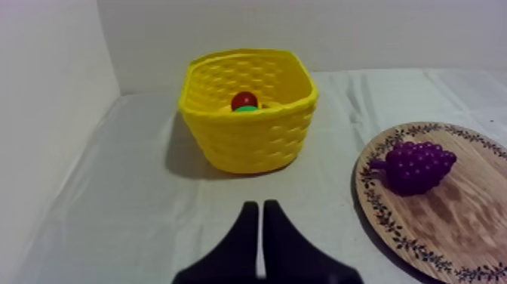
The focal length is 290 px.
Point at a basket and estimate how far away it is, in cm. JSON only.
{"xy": [249, 140], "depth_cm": 37.9}
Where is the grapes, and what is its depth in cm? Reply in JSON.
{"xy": [416, 166], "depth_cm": 34.1}
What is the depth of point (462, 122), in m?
0.472
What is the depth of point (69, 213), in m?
0.392
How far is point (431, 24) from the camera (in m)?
0.619
